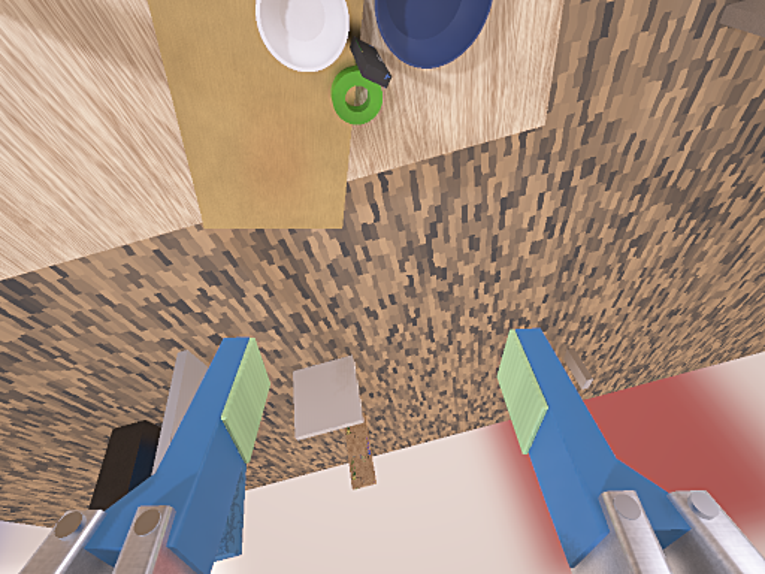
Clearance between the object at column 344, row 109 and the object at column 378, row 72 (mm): 12 mm
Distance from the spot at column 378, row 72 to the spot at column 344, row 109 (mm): 109 mm
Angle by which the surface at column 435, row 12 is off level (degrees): 0°
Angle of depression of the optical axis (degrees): 41°
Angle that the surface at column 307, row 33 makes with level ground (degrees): 2°
